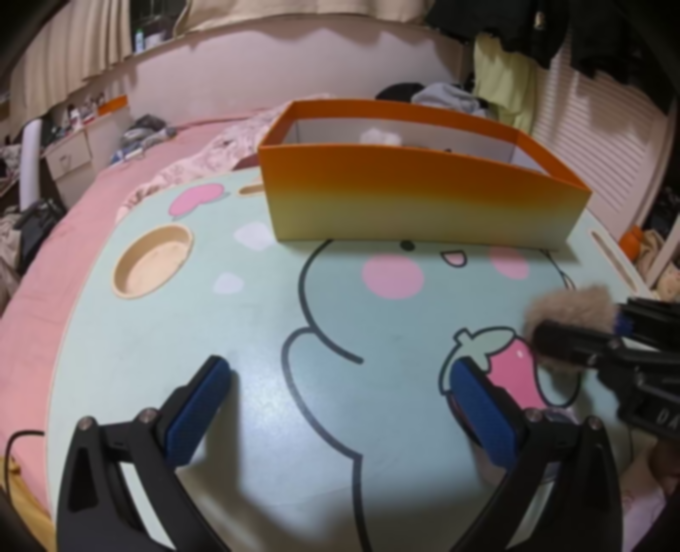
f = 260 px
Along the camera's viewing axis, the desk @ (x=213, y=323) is 13.5 cm out.
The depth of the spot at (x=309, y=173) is 13.2 cm.
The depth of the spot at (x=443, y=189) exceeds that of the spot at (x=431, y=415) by 3.3 cm.
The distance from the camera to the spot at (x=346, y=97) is 110.4 cm.
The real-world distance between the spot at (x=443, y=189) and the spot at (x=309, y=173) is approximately 7.7 cm.
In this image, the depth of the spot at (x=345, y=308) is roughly 14.2 cm.
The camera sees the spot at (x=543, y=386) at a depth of 10.9 cm.
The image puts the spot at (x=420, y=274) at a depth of 15.7 cm.
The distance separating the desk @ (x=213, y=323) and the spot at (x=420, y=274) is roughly 12.7 cm.
